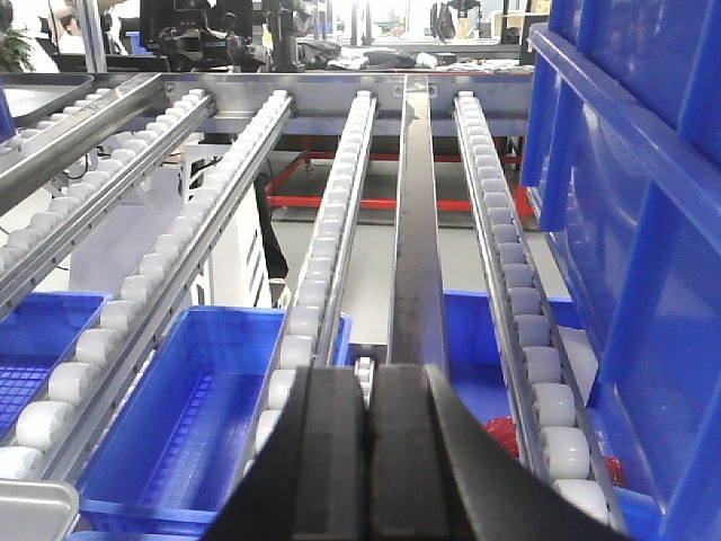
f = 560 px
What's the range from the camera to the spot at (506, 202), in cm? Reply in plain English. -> 60.2 cm.
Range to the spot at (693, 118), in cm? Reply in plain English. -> Around 25.0 cm.
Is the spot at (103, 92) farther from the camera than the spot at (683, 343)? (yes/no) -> yes
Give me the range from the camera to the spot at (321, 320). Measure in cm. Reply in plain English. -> I'd say 46.1 cm.
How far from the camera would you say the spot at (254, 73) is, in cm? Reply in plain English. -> Close to 92.8 cm.
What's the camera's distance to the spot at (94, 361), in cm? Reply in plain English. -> Around 41.5 cm.
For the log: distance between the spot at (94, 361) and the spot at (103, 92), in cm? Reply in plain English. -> Roughly 68.0 cm in a straight line.
